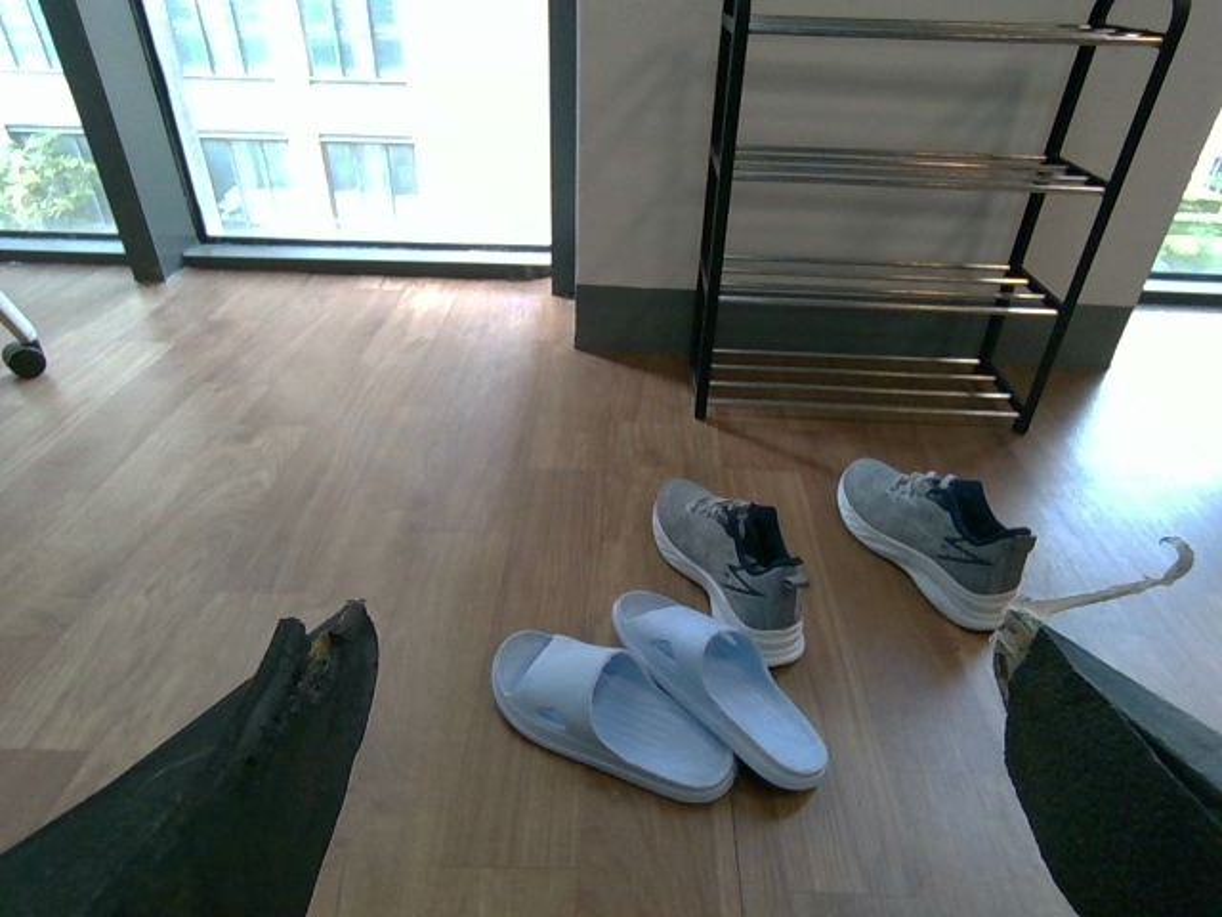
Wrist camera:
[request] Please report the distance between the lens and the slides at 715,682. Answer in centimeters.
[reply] 66.8
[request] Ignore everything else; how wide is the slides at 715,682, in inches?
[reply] 3.3
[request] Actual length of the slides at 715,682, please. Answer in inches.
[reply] 9.2
